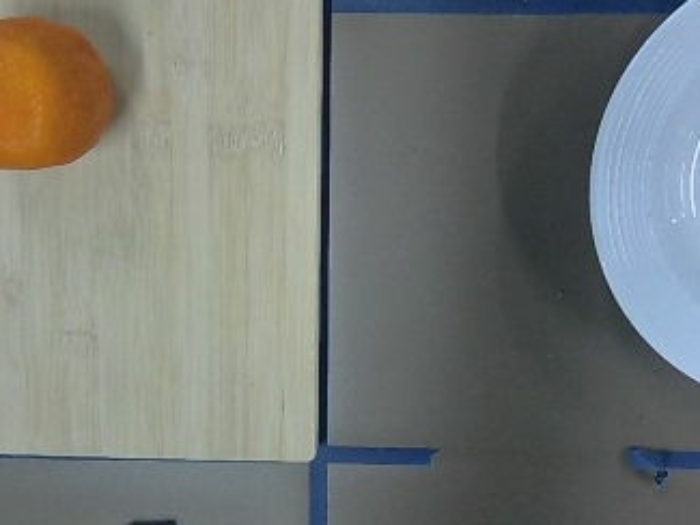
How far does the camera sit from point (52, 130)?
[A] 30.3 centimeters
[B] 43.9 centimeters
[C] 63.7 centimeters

[B] 43.9 centimeters

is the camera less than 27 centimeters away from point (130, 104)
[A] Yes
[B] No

[B] No

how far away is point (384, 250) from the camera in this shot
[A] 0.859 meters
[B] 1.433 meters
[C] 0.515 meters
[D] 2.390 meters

[C] 0.515 meters

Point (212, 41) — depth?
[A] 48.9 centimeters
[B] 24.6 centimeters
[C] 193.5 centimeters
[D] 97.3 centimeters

[A] 48.9 centimeters

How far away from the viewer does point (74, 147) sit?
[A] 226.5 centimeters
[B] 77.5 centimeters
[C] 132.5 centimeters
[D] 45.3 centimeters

[D] 45.3 centimeters

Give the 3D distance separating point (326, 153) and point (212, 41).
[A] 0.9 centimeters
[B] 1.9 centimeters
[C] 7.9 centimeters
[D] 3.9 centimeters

[C] 7.9 centimeters

